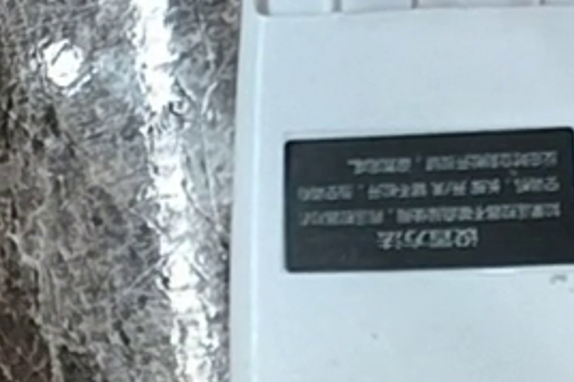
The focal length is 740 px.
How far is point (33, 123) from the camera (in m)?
0.119
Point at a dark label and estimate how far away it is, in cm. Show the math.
Position in the image: (450, 198)
Opposite edges: (428, 135), (434, 266)
Apparent span = sqrt((434 - 428)^2 + (266 - 135)^2) = 131 px
Actual span ≈ 1.6 cm
Depth = focal length * actual span / apparent span = 740 * 1.6 / 131 = 9.0 cm
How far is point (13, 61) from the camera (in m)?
0.122
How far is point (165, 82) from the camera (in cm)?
11.7
